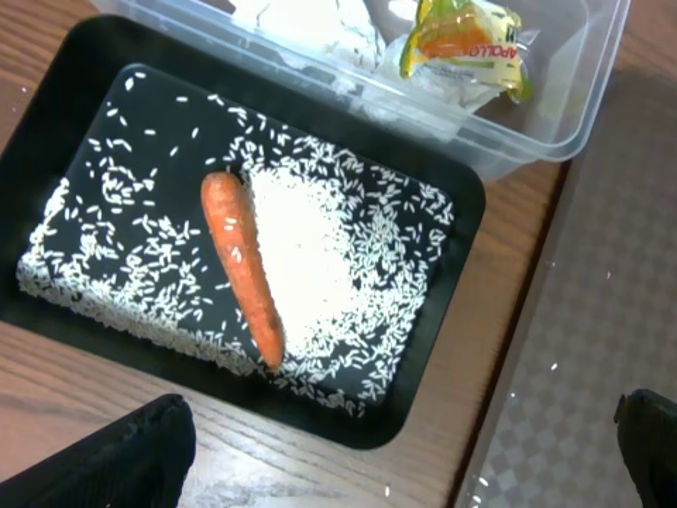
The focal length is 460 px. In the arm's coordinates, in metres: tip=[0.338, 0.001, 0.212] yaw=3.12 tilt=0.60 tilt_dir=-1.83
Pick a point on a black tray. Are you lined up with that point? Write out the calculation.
Black tray: pixel (109, 43)
Going straight down, the gripper lands at: (347, 343)
Gap right in the picture ≈ -0.157 m
Gap up in the picture ≈ 0.188 m
Picture right, in the arm's axes = (cos(yaw), sin(yaw)) = (cos(3.12), sin(3.12)) = (-1.000, 0.022)
Picture up, in the arm's axes = (-sin(yaw), cos(yaw)) = (-0.022, -1.000)
Move = gap right × picture right + gap up × picture up = -0.157 × (-1.000, 0.022) + 0.188 × (-0.022, -1.000) = (0.153, -0.191) m
Target = tip + move = (0.338, 0.001) + (0.153, -0.191) = (0.491, -0.190) m
Length of the move = √(0.153² + (-0.191)²) = 0.245 m
Lined up (within 0.02 m)? 0.245 ≥ 0.02, so no
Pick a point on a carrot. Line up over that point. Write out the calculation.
Carrot: pixel (227, 213)
Going straight down, the gripper lands at: (347, 343)
Gap right in the picture ≈ -0.077 m
Gap up in the picture ≈ 0.079 m
Picture right, in the arm's axes = (cos(yaw), sin(yaw)) = (cos(3.12), sin(3.12)) = (-1.000, 0.022)
Picture up, in the arm's axes = (-sin(yaw), cos(yaw)) = (-0.022, -1.000)
Move = gap right × picture right + gap up × picture up = -0.077 × (-1.000, 0.022) + 0.079 × (-0.022, -1.000) = (0.075, -0.081) m
Target = tip + move = (0.338, 0.001) + (0.075, -0.081) = (0.413, -0.080) m
Length of the move = √(0.075² + (-0.081)²) = 0.110 m
Lined up before moving (within 0.02 m)? 0.110 ≥ 0.02, so no
